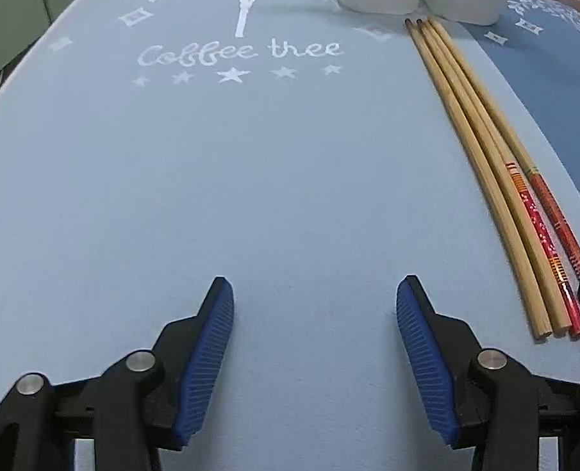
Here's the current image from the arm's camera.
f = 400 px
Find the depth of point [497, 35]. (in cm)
25 centimeters from the camera.

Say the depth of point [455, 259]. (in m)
It's roughly 0.14 meters from the lens.

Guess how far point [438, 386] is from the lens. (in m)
It's 0.08 meters away.

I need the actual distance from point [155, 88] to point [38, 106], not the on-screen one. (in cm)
I'd say 8 centimeters.

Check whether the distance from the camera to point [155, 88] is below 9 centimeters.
nope

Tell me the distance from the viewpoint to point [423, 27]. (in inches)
Roughly 10 inches from the viewpoint.

